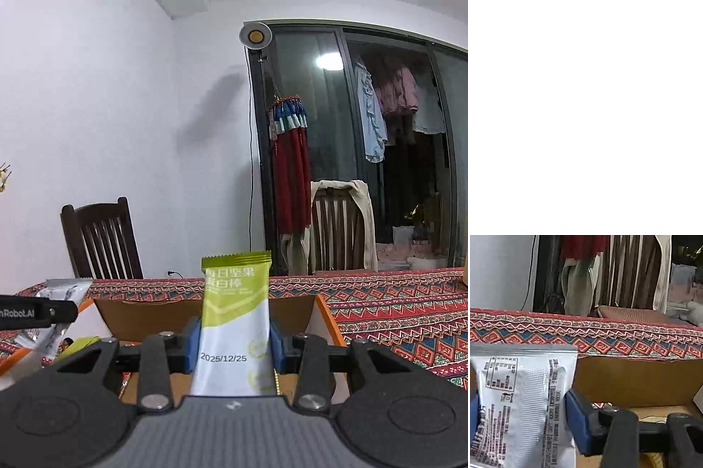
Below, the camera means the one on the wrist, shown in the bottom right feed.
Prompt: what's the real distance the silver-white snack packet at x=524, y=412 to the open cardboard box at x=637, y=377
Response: 22.6cm

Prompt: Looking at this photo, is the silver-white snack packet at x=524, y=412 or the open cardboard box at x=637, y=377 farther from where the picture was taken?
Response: the open cardboard box

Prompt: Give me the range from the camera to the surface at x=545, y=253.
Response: 168.0cm

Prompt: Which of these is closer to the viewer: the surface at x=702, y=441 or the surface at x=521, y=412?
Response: the surface at x=702, y=441

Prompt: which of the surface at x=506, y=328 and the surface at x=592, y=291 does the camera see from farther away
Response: the surface at x=592, y=291

